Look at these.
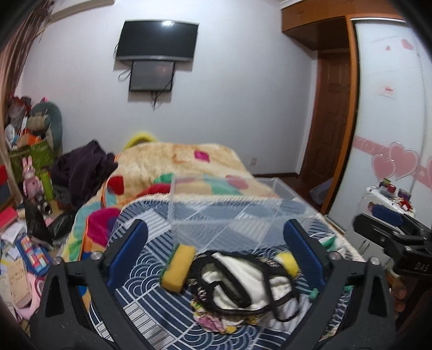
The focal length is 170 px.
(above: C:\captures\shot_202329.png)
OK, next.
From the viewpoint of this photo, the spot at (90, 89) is 106.2 cm away.
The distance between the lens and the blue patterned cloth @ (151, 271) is 19.5 cm.
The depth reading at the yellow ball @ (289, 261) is 19.1 cm.
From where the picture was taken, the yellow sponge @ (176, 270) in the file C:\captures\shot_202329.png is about 17.4 cm away.
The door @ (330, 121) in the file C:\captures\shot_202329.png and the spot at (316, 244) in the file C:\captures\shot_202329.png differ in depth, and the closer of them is the spot at (316, 244) in the file C:\captures\shot_202329.png.
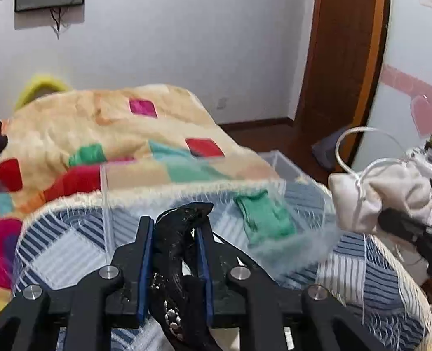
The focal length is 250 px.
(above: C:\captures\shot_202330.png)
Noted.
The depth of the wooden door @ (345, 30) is 163.7 cm.
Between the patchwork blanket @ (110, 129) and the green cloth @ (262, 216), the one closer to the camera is the green cloth.
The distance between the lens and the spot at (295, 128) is 240.6 cm.
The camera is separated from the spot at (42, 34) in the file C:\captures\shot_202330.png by 98.8 cm.
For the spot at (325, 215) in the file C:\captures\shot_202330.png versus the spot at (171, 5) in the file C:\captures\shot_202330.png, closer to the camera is the spot at (325, 215) in the file C:\captures\shot_202330.png.
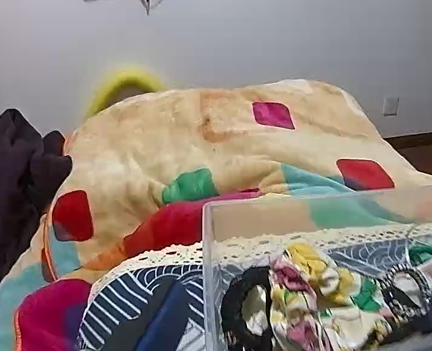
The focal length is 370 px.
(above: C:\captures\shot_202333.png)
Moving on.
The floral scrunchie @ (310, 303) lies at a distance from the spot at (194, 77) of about 144.7 cm.
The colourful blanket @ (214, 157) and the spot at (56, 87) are 109.4 cm apart.
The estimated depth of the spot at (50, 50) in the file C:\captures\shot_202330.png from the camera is 107.0 cm.
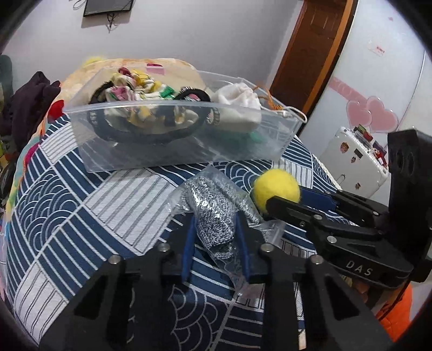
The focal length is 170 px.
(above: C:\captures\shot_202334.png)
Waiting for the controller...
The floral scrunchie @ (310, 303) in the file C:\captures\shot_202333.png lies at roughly 18.1 cm from the camera.
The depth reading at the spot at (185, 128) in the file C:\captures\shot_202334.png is 14.2 cm.
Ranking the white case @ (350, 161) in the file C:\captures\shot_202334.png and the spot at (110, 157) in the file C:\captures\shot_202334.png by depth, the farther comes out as the white case @ (350, 161) in the file C:\captures\shot_202334.png.
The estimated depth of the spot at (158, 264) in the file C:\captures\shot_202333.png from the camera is 34.9 cm.
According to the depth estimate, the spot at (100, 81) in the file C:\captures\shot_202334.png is 15.9 cm from the camera.
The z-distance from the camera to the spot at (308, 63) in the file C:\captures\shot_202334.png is 142.2 cm.
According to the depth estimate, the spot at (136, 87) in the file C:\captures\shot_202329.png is 118.4 cm from the camera.
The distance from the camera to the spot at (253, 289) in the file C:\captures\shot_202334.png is 10.3 cm.
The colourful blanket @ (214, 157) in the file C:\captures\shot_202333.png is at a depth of 66.2 cm.
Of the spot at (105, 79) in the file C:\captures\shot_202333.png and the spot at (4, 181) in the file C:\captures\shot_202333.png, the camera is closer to the spot at (4, 181) in the file C:\captures\shot_202333.png.
